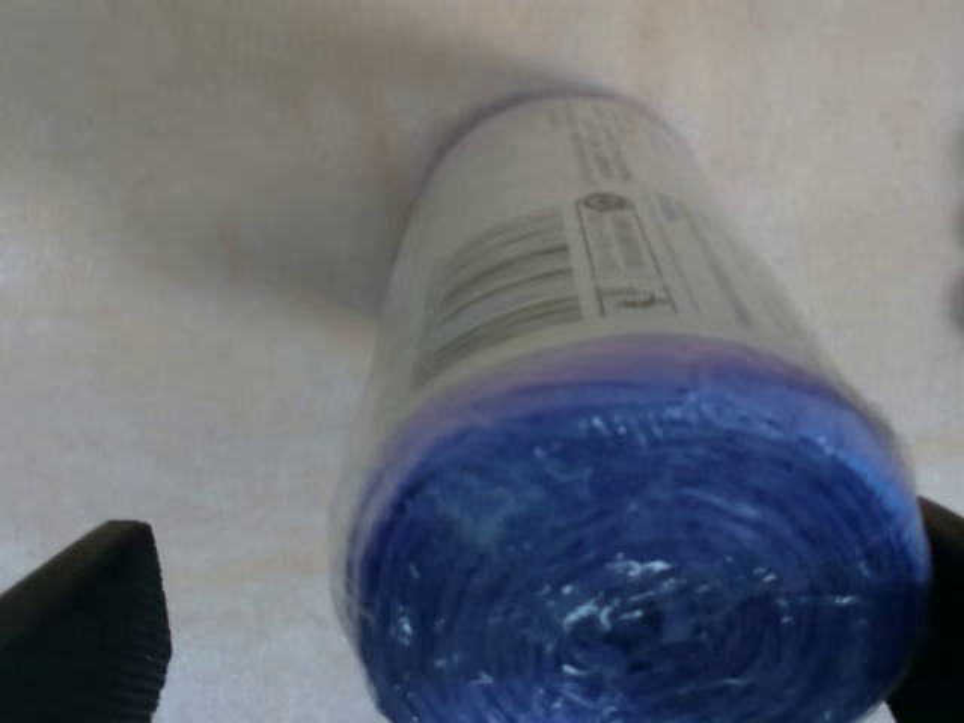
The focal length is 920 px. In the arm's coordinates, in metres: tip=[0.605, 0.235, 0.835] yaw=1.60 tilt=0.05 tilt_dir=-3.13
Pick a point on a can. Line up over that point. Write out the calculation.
Can: pixel (603, 454)
Spot straight below the gripper: (514, 576)
Gap right in the image ≈ 0.007 m
Gap up in the image ≈ 0.031 m
Image right, in the arm's axes = (cos(yaw), sin(yaw)) = (cos(1.60), sin(1.60)) = (-0.029, 1.000)
Image up, in the arm's axes = (-sin(yaw), cos(yaw)) = (-1.000, -0.029)
Move = gap right × image right + gap up × image up = 0.007 × (-0.029, 1.000) + 0.031 × (-1.000, -0.029) = (-0.031, 0.006) m
New position = tip + move = (0.605, 0.235) + (-0.031, 0.006) = (0.574, 0.241) m
Distance to move = √((-0.031)² + 0.006²) = 0.032 m
Already lined up (within 0.02 m)? 0.032 ≥ 0.02, so no
